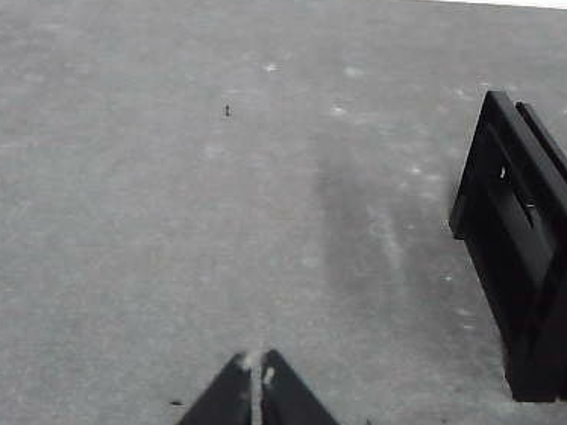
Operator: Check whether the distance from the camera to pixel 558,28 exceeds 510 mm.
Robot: Yes
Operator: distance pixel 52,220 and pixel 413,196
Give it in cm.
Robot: Straight line: 19.8 cm.
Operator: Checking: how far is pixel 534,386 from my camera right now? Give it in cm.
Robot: About 27.4 cm.
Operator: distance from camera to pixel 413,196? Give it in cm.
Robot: About 39.6 cm.
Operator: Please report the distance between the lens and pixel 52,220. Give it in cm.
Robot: Roughly 35.0 cm from the viewpoint.
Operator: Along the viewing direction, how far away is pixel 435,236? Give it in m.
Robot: 0.366 m or so.
